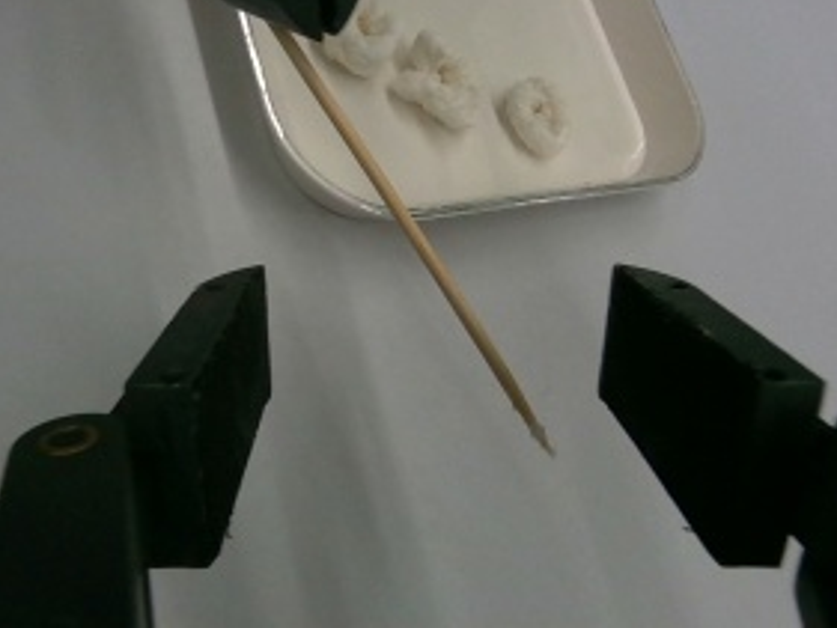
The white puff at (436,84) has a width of 2.4 centimetres.
